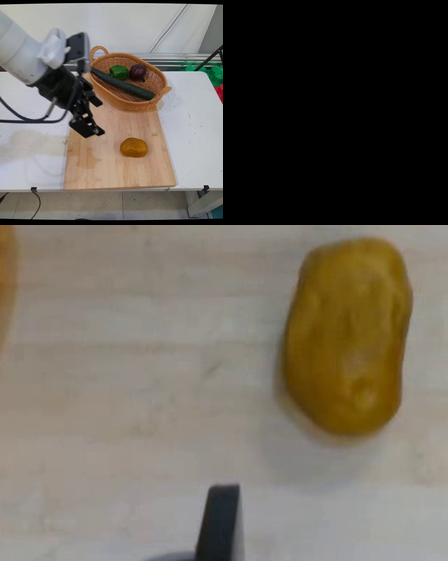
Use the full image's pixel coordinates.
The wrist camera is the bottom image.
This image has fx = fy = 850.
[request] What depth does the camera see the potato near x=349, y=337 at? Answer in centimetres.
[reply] 37.7 cm
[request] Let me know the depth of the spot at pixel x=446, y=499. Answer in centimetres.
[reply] 40.7 cm
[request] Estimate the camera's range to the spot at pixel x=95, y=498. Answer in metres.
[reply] 0.429 m
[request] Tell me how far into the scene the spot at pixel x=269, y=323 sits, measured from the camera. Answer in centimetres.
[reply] 43.9 cm
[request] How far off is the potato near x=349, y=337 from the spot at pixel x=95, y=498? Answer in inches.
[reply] 5.9 in
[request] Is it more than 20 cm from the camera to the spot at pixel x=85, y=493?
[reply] yep
